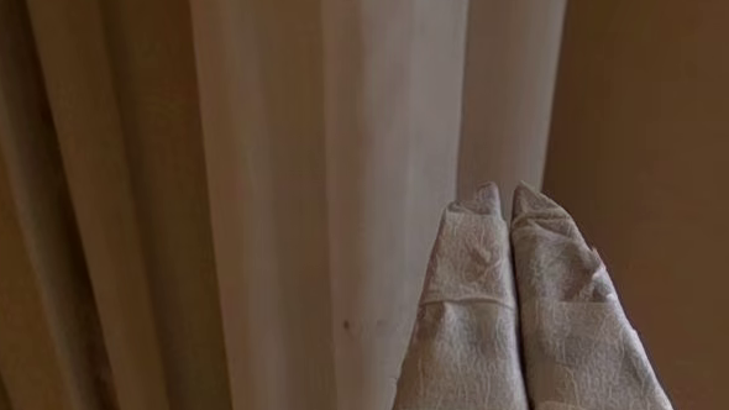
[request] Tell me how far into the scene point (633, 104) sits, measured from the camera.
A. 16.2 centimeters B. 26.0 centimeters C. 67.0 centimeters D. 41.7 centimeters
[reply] D
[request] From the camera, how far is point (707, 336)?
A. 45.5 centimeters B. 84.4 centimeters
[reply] A
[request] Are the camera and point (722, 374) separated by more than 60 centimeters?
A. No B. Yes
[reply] A
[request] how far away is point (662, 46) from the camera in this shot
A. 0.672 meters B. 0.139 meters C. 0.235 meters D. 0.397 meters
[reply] D
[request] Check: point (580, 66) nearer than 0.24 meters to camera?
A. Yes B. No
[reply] B
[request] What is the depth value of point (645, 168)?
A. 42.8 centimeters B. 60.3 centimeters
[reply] A
